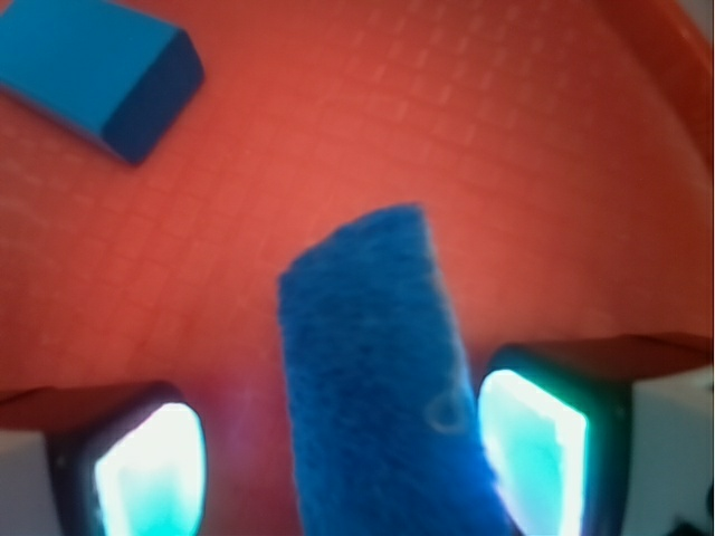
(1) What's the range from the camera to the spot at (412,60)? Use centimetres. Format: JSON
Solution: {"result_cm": 8.8}
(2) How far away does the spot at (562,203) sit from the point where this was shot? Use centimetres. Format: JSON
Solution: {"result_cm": 8.0}
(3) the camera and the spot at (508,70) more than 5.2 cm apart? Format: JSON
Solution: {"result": true}
